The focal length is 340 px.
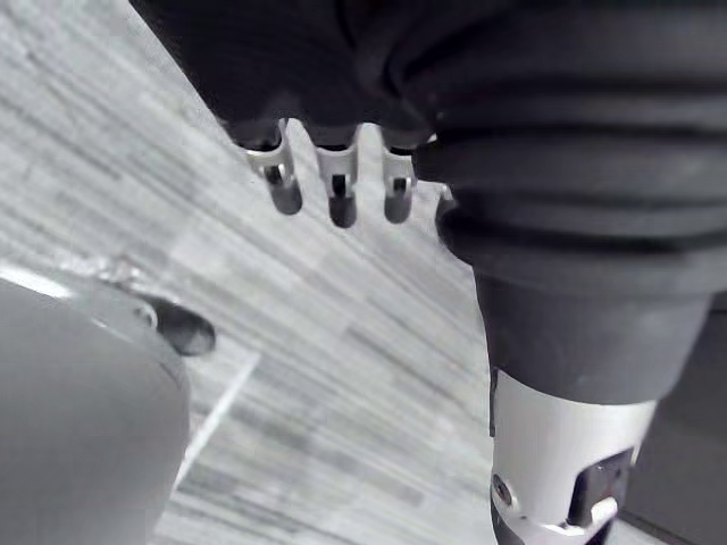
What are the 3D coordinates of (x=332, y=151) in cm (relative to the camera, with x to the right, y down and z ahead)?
(-1.7, -5.6, 14.5)

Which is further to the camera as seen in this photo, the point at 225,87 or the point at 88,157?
the point at 88,157

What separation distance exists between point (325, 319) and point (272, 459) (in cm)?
25.6

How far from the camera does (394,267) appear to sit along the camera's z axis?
68.6cm

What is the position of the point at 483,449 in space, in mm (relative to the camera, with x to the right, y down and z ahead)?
(253, 378, 792)

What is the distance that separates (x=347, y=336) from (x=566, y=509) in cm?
59.0

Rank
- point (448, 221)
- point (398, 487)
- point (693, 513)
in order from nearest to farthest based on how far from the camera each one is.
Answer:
point (448, 221) → point (693, 513) → point (398, 487)

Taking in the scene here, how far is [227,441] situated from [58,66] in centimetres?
60.4

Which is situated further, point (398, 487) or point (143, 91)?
point (398, 487)

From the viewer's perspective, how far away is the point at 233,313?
0.566 m

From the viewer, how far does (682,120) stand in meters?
0.039

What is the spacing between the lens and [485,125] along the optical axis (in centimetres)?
5.0

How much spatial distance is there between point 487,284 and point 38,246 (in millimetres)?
629

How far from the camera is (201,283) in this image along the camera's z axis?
54.6 centimetres

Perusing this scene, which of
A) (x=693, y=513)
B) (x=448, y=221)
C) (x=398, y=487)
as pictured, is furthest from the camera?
(x=398, y=487)

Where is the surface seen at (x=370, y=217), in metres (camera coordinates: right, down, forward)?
(-0.005, -0.130, 0.663)

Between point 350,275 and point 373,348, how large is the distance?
0.151 m

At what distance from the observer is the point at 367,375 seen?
670mm

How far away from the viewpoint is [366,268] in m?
0.662

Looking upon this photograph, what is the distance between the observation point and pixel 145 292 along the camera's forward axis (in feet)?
1.691

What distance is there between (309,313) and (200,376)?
7.82 inches

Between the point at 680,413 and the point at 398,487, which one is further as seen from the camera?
the point at 398,487

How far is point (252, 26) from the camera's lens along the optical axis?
5.6 cm
